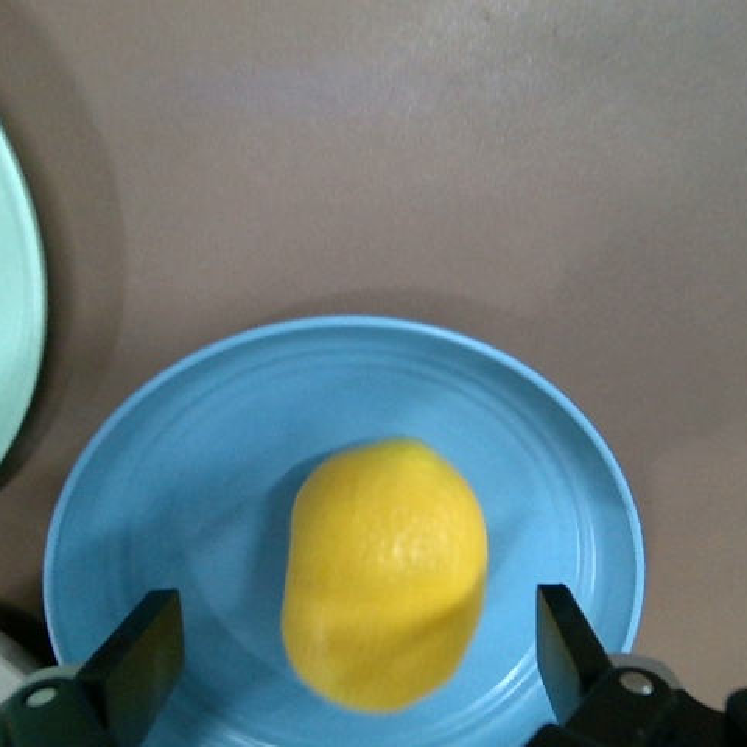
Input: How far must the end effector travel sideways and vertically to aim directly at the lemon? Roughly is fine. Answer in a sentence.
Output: You point straight at the lemon after moving 1cm right and 1cm up.
